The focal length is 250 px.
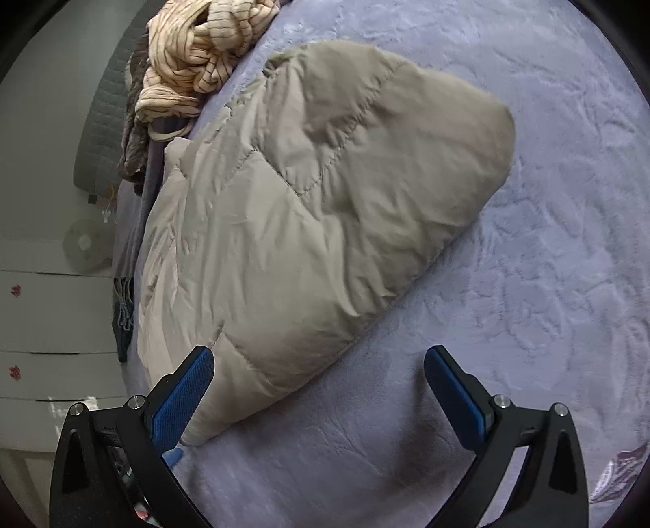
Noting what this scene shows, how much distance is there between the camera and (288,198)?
0.12 meters

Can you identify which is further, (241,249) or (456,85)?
(241,249)

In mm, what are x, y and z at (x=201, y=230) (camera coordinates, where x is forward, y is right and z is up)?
(157, -82, 30)

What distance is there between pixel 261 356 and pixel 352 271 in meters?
0.07

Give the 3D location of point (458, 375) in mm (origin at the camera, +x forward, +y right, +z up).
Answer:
(75, 48, -35)

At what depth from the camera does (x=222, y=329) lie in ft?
0.44

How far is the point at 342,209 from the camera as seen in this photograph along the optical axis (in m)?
0.10

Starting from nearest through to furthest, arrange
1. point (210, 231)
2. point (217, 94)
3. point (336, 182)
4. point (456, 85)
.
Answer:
point (456, 85)
point (336, 182)
point (210, 231)
point (217, 94)

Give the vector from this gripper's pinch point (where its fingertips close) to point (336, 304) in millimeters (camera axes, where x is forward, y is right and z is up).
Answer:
(-29, 5, 25)

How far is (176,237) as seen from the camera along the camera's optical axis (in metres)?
0.19

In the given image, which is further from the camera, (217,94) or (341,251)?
(217,94)

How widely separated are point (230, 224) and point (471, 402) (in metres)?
0.14

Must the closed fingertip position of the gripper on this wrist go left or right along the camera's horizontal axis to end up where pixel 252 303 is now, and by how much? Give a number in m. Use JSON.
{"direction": "left", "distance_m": 0.035}

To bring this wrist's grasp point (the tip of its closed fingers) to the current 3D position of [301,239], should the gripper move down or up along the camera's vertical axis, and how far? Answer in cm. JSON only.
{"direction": "up", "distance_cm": 5.1}

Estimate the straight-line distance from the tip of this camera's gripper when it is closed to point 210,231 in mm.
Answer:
99

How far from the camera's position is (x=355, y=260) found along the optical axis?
9.6cm

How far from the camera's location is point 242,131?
5.49 inches

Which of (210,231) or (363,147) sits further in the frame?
(210,231)

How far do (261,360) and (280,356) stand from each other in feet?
0.04

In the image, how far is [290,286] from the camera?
4.22 inches

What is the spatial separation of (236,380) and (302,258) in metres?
0.08

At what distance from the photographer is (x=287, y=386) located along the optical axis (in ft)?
0.43

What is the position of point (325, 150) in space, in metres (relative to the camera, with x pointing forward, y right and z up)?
(0.107, 0.002, 0.058)

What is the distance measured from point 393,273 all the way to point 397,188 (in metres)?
0.03

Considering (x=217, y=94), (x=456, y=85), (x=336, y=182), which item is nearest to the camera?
(x=456, y=85)

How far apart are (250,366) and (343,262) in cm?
7.7

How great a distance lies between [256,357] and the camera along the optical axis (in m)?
0.12
